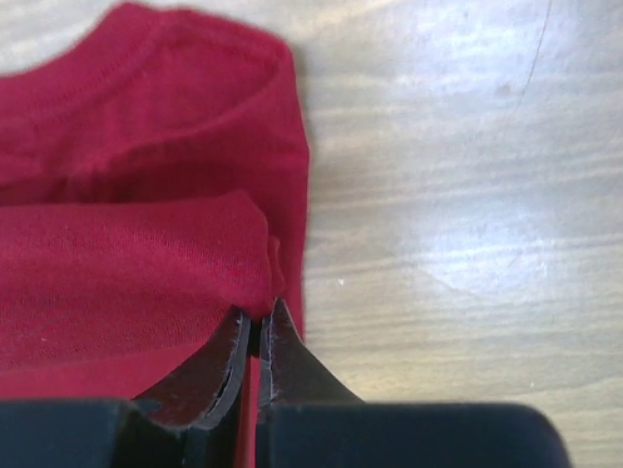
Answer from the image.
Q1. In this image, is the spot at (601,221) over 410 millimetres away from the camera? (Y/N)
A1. N

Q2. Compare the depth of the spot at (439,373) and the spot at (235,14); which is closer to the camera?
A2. For the spot at (439,373) versus the spot at (235,14), closer to the camera is the spot at (235,14).

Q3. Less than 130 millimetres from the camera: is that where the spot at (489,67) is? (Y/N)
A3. N

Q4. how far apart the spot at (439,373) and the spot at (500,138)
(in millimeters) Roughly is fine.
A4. The vector from the spot at (439,373) to the spot at (500,138) has a length of 105 millimetres.

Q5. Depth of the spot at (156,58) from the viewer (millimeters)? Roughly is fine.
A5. The camera sees the spot at (156,58) at a depth of 186 millimetres.

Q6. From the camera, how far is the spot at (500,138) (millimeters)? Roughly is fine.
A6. The z-distance from the camera to the spot at (500,138) is 192 millimetres.

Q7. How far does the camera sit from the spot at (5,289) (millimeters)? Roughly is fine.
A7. In this image, the depth of the spot at (5,289) is roughly 164 millimetres.

